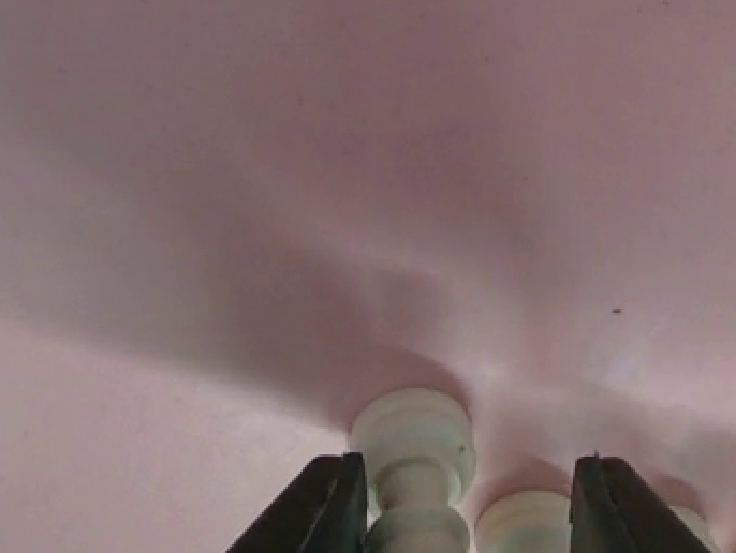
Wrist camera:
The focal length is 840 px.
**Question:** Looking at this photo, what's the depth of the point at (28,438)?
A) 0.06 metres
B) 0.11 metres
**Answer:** B) 0.11 metres

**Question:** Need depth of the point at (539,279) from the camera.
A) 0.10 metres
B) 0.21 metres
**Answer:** A) 0.10 metres

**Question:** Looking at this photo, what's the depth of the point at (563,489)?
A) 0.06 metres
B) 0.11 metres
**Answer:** B) 0.11 metres

